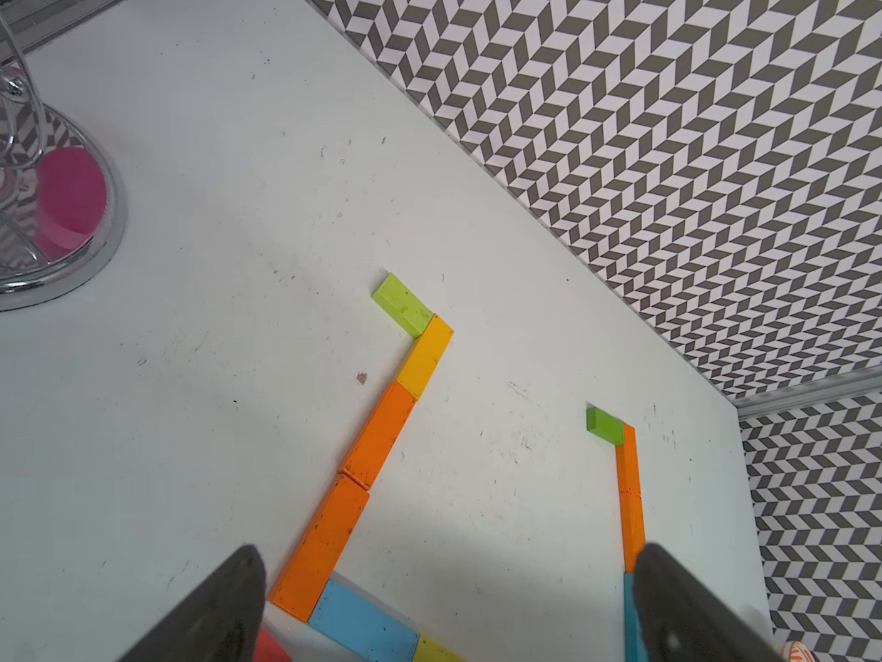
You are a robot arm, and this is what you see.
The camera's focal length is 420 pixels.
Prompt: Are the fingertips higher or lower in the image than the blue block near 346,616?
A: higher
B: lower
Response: A

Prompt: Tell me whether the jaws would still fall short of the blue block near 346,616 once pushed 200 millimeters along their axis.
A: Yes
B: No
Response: B

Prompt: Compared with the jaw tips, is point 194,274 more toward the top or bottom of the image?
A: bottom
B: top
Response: B

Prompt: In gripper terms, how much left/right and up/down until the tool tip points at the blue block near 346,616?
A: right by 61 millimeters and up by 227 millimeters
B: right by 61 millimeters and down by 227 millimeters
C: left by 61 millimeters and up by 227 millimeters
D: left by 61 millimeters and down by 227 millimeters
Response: D

